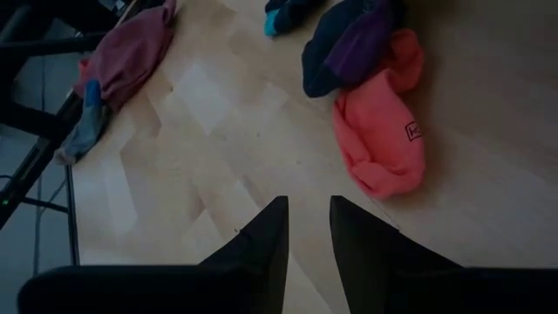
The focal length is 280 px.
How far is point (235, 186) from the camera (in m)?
0.252
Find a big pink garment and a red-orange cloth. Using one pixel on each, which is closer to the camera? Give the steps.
Big pink garment: pixel (126, 57), depth ≈ 43.0 cm
Red-orange cloth: pixel (375, 125), depth ≈ 17.2 cm
Compare the depths: 17.2 < 43.0
Closer: red-orange cloth
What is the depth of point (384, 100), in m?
0.166
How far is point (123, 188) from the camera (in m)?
0.365
